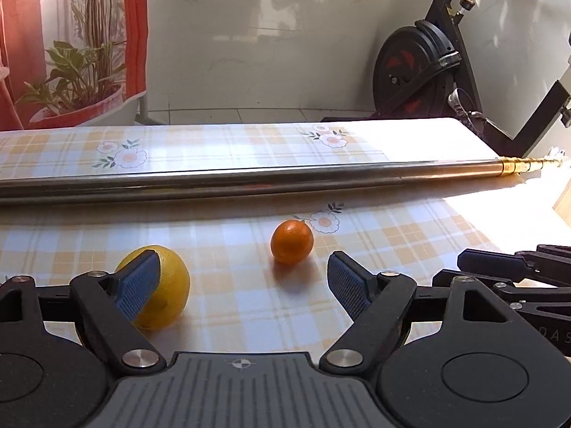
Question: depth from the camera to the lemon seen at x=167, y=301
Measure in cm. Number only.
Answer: 20.7

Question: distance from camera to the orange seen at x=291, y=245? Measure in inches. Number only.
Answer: 11.0

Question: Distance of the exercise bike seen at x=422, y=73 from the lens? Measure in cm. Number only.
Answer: 108.5

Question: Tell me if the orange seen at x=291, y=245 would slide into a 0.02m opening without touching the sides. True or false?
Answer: false

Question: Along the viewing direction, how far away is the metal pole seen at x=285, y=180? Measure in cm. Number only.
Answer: 35.5

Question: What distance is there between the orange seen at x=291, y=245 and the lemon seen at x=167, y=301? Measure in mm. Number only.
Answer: 115

